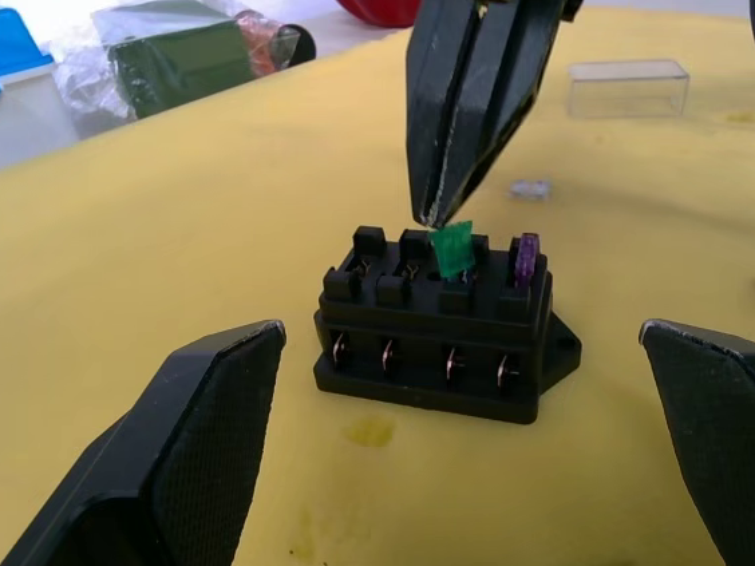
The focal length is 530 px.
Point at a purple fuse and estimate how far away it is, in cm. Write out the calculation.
Location: (528, 249)
Edge pixels: (521, 286), (531, 235)
Apparent size = √((531 - 521)² + (286 - 235)²) = 52 px
Real size ≈ 1.3 cm
Distance from the camera = focal length × real size / apparent size = 530 × 1.3 / 52 = 13.2 cm
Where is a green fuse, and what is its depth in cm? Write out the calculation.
Location: (454, 242)
Edge pixels: (449, 227), (463, 270)
Apparent size = √((463 - 449)² + (270 - 227)²) = 45 px
Real size ≈ 1.2 cm
Distance from the camera = focal length × real size / apparent size = 530 × 1.2 / 45 = 14.1 cm
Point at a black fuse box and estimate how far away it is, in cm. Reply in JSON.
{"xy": [471, 344], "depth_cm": 13.8}
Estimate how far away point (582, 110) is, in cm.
31.1
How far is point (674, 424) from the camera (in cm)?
9.1
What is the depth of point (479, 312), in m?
0.14
